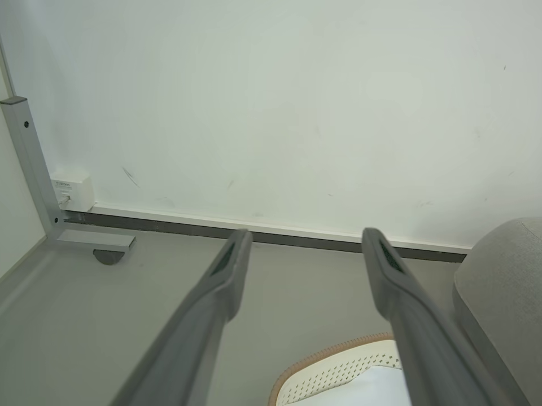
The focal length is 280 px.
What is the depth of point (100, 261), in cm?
67.8
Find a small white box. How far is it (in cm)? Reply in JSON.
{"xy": [72, 191], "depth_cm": 68.0}
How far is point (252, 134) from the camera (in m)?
0.681
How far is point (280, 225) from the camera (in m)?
0.834
